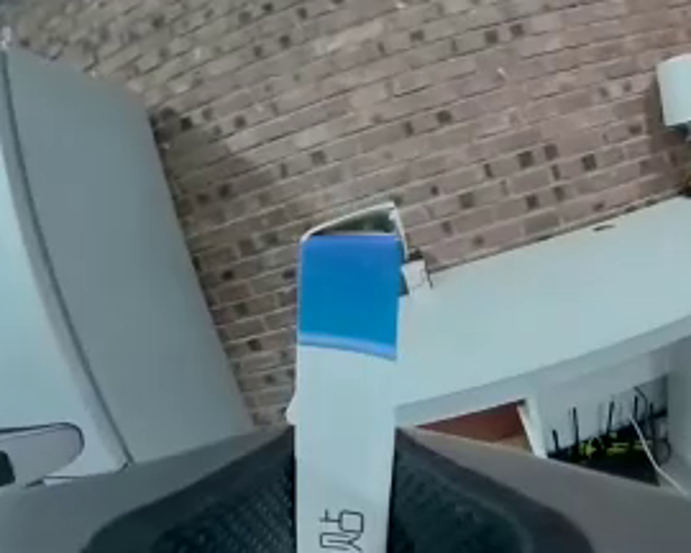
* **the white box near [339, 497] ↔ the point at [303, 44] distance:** 47 inches
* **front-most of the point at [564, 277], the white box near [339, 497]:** the white box near [339, 497]
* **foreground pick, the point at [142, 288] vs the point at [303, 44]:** the point at [142, 288]
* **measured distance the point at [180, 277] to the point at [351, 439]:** 42 inches
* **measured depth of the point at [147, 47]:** 42 inches
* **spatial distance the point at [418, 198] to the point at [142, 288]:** 30 inches
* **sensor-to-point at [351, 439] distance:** 4 inches
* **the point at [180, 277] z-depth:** 41 inches
